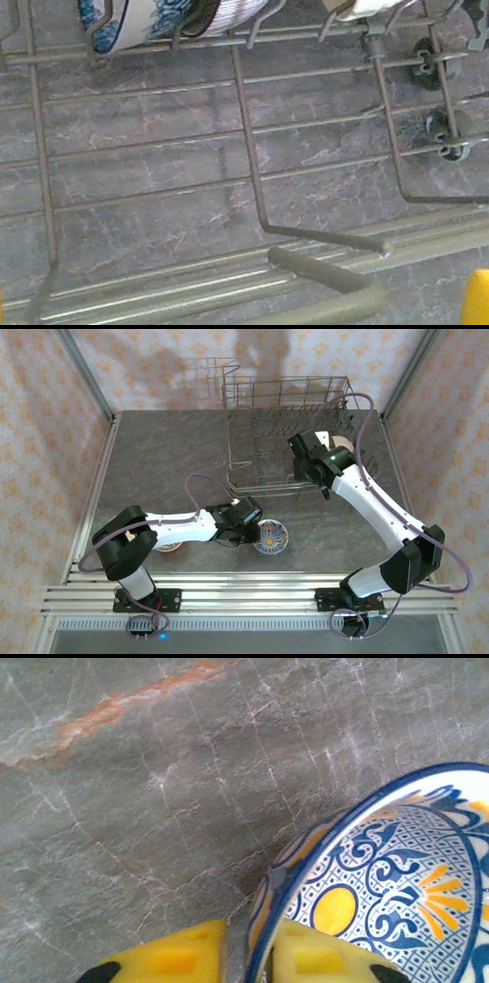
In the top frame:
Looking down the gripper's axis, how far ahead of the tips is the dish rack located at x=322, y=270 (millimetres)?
about 37 mm

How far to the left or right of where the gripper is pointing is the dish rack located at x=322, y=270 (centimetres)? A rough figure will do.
right 2 cm

